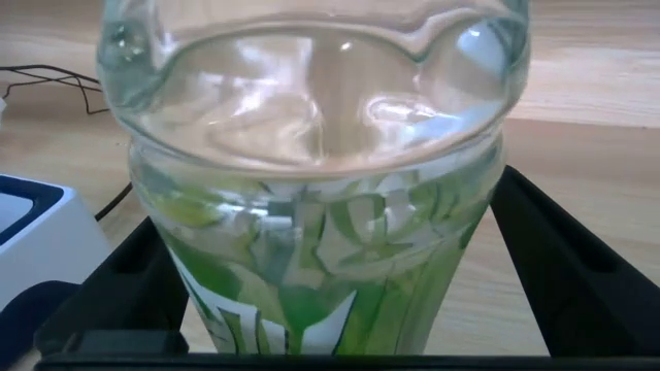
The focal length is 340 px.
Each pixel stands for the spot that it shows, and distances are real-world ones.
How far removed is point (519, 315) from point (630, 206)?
0.165 m

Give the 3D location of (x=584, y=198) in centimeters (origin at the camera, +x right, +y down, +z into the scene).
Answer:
(21.9, 1.2, 28.7)

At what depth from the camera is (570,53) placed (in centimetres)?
36.3

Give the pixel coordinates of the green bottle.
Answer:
(321, 206)

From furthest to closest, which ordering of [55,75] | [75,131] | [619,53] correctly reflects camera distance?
[55,75] → [75,131] → [619,53]

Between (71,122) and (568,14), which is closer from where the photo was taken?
(568,14)

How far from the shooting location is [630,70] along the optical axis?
13.98 inches

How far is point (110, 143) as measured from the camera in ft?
1.362

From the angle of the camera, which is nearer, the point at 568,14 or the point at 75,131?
the point at 568,14

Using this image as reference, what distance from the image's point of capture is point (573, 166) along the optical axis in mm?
326

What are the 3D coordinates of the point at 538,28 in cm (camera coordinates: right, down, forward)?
(22.5, -16.7, 36.0)

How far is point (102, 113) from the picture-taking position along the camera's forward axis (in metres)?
0.494

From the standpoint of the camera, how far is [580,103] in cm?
38.6

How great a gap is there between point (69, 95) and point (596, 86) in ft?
2.478

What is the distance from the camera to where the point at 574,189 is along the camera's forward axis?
0.296 metres

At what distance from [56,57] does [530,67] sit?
744mm

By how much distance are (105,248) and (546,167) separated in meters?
0.381

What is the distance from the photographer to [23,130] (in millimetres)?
458
